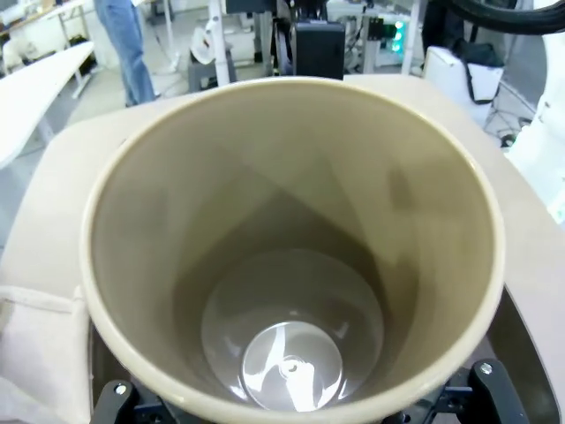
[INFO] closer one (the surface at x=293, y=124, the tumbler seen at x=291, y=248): The surface at x=293, y=124.
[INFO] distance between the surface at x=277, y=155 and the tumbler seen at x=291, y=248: 5.9 cm.
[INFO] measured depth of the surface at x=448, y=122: 37.1 cm.
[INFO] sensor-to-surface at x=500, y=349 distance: 18.4 cm.
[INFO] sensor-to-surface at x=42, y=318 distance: 20.0 cm.
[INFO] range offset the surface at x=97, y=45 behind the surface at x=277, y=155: 245.5 cm.
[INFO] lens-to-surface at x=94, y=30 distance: 246.6 cm.
